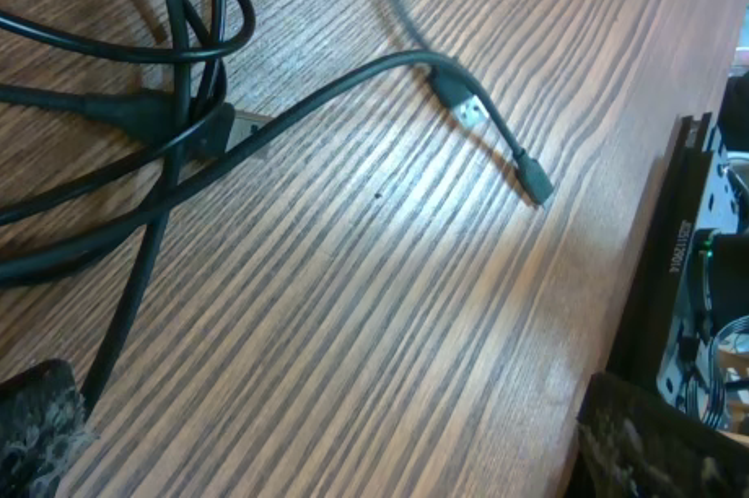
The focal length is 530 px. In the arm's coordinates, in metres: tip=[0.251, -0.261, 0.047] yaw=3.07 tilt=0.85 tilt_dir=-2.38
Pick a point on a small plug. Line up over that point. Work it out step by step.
Small plug: pixel (456, 98)
Spot straight below the gripper: (190, 350)
Offset right in the picture ≈ 0.114 m
Offset up in the picture ≈ 0.097 m
Picture right, in the arm's axes = (cos(yaw), sin(yaw)) = (cos(3.07), sin(3.07)) = (-0.997, 0.072)
Picture up, in the arm's axes = (-sin(yaw), cos(yaw)) = (-0.072, -0.997)
Move = offset right × picture right + offset up × picture up = 0.114 × (-0.997, 0.072) + 0.097 × (-0.072, -0.997) = (-0.121, -0.089) m
New position = tip + move = (0.251, -0.261) + (-0.121, -0.089) = (0.130, -0.350) m
Distance to move = √((-0.121)² + (-0.089)²) = 0.150 m
Lined up before moving (within 0.02 m)? 0.150 ≥ 0.02, so no
